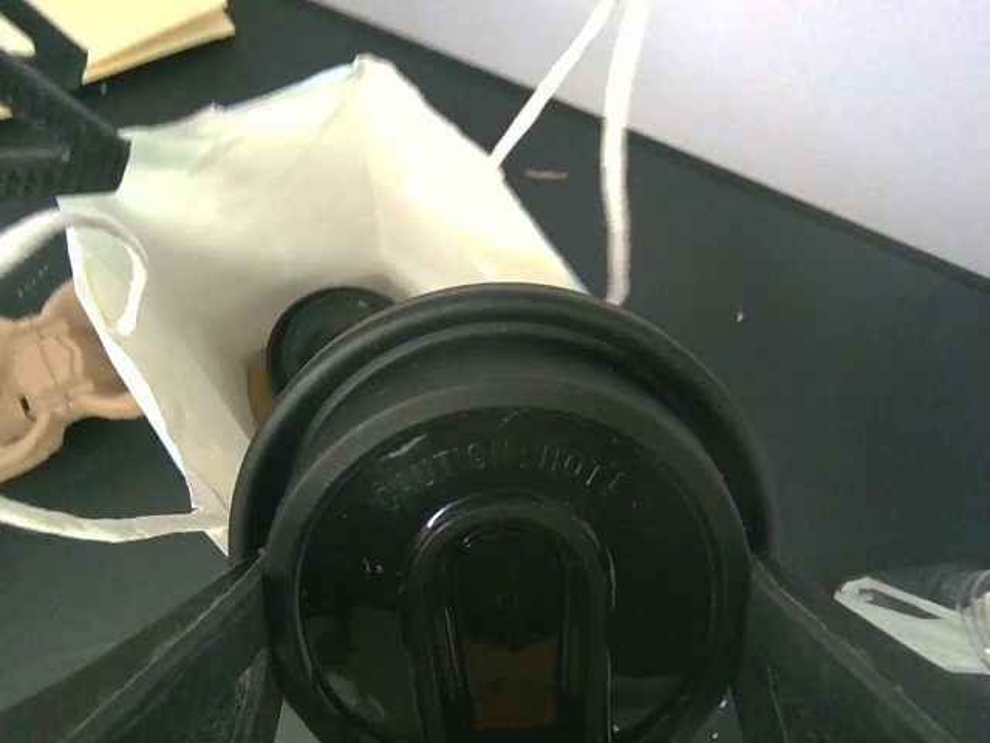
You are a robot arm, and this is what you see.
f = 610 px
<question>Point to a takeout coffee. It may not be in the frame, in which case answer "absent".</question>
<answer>[503, 542]</answer>
